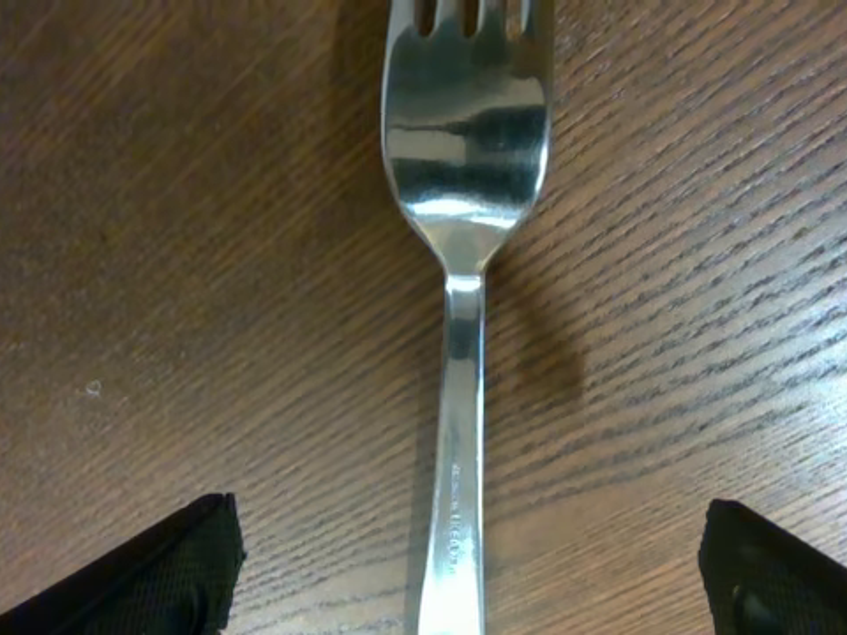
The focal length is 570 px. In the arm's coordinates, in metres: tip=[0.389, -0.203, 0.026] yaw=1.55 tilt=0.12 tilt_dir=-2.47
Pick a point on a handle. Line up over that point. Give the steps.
Handle: at (461, 408)
Where the gripper would land: (475, 440)
Gap right in the picture ≈ -0.003 m
Gap up in the picture ≈ 0.007 m
Picture right, in the arm's axes = (cos(yaw), sin(yaw)) = (cos(1.55), sin(1.55)) = (0.021, 1.000)
Picture up, in the arm's axes = (-sin(yaw), cos(yaw)) = (-1.000, 0.021)
Move = gap right · picture right + gap up · picture up = -0.003 · (0.021, 1.000) + 0.007 · (-1.000, 0.021) = (-0.007, -0.003) m
Target = tip + move = (0.389, -0.203) + (-0.007, -0.003) = (0.382, -0.206) m
Length of the move = √((-0.007)² + (-0.003)²) = 0.008 m
Lined up already (within 0.02 m)? 0.008 < 0.02, so yes
